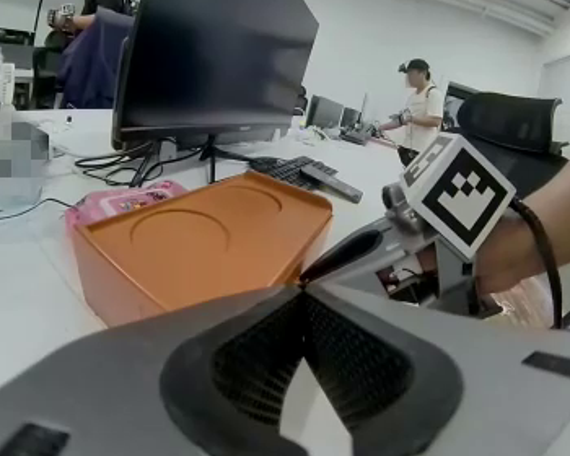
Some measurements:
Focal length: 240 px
Going by depth from the camera, is point (x=308, y=201) the nearer one relative to point (x=350, y=219)? Return a boolean. True
What is the Euclidean distance between point (x=350, y=219) and point (x=368, y=0)? Use centimeters. A rough figure will do. Tell me briefly. approx 367 centimeters
Distance of point (x=362, y=149) from the lens? Use centimeters. A rough figure will do. Tell me briefly. About 148 centimeters.
Please estimate how far point (x=341, y=225) lies from point (x=188, y=263). Use centimeters. A rough figure will do. Tell me briefly. I'd say 33 centimeters.
camera to point (x=171, y=119) distance pls
Use centimeters. A rough figure will do. Tell me briefly. The depth is 32 centimeters.
Could you work out the distance between point (x=171, y=119) and point (x=362, y=149)? Use centimeters. A rough figure will do. Tell me briefly. Around 138 centimeters.
Find the distance between point (x=188, y=263) and the camera. Use centimeters. A rough figure will do. Tell me briefly. Estimated at 18 centimeters.
i need the depth for point (x=368, y=0)
Use centimeters. A rough figure will do. Tell me briefly. Roughly 229 centimeters.
